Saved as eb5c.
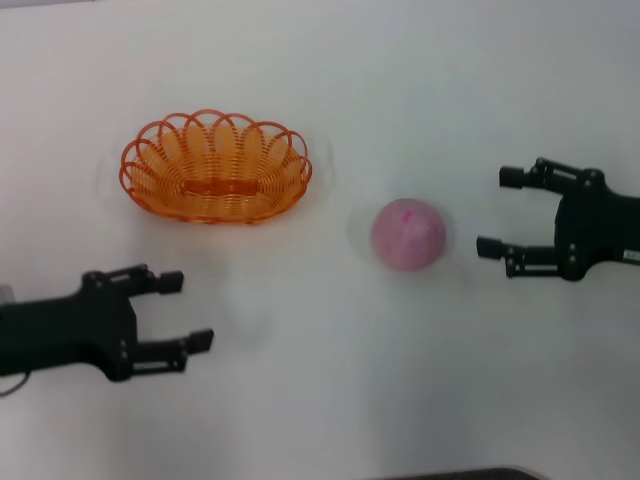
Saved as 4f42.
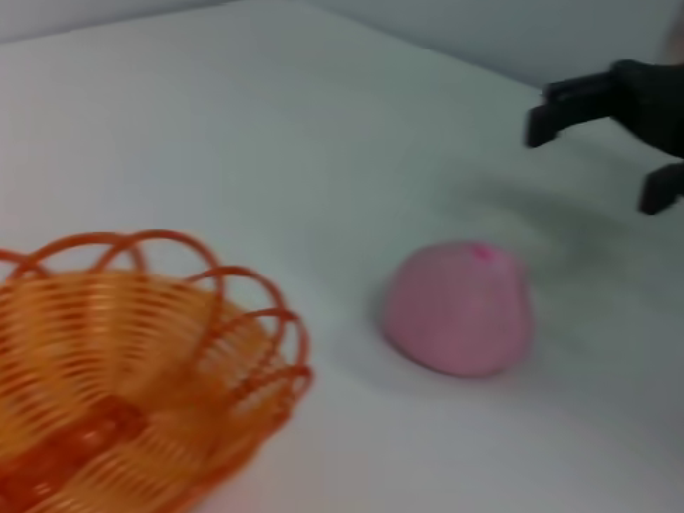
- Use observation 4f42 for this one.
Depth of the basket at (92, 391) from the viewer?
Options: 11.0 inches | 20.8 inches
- 11.0 inches
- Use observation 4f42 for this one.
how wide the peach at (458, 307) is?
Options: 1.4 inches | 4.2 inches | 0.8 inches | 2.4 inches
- 2.4 inches
